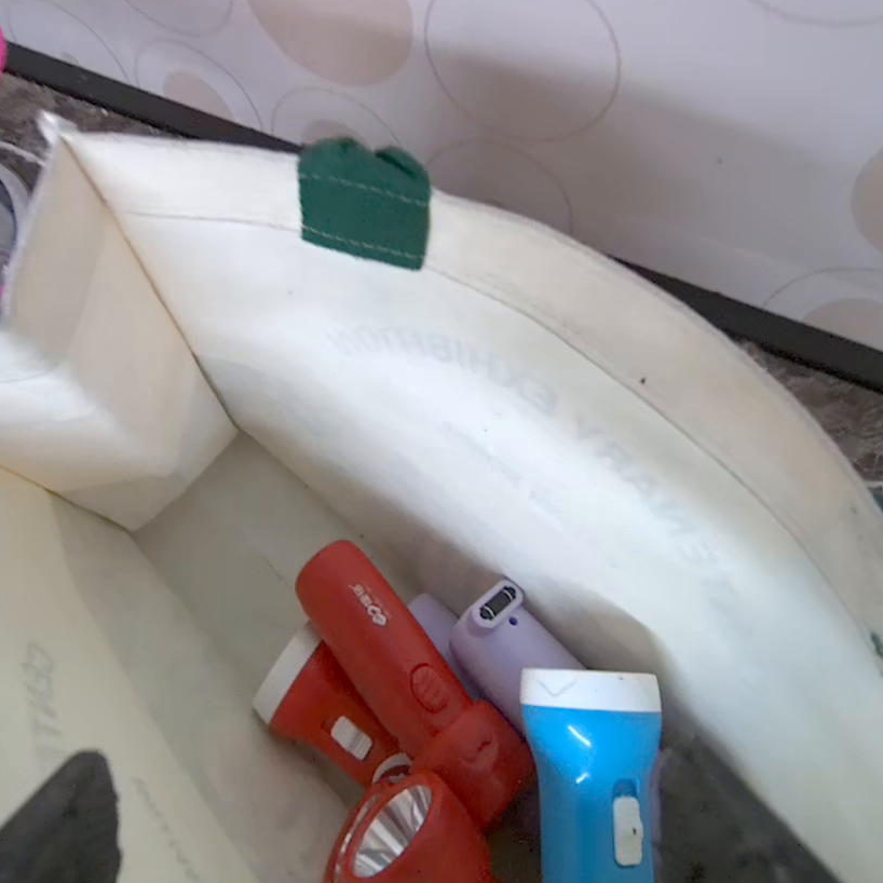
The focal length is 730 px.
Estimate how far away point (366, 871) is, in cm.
24.2
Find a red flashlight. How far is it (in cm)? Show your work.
Pixel: (450, 731)
Opposite edges: (375, 715), (442, 657)
Size in the image = sqrt((442 - 375)^2 + (715 - 657)^2) = 89 px
True size: about 3.4 cm
Depth = focal length * true size / size in the image = 730 * 3.4 / 89 = 27.9 cm
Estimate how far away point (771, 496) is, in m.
0.188
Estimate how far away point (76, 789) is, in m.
0.086
